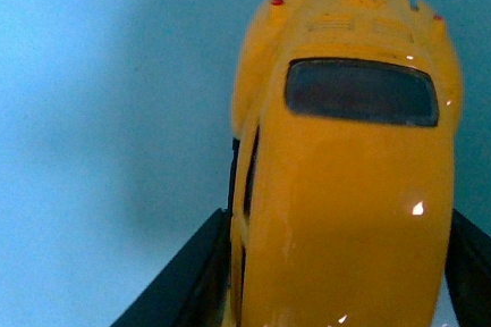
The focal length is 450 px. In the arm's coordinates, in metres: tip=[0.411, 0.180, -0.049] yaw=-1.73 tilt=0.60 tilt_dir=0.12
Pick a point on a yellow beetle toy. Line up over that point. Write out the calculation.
Yellow beetle toy: pixel (346, 201)
Where the gripper would land: (326, 211)
Offset right in the image ~ 0.005 m
Offset up in the image ~ 0.006 m
Image right, in the arm's axes = (cos(yaw), sin(yaw)) = (cos(-1.73), sin(-1.73)) = (-0.159, -0.987)
Image up, in the arm's axes = (-sin(yaw), cos(yaw)) = (0.987, -0.159)
Move = offset right * image right + offset up * image up = 0.005 * (-0.159, -0.987) + 0.006 * (0.987, -0.159) = (0.005, -0.006) m
Target = tip + move = (0.411, 0.180) + (0.005, -0.006) = (0.416, 0.174) m
Length of the move = sqrt(0.005**2 + (-0.006)**2) = 0.008 m
Lined up before moving (within 0.02 m)? 0.008 < 0.02, so yes
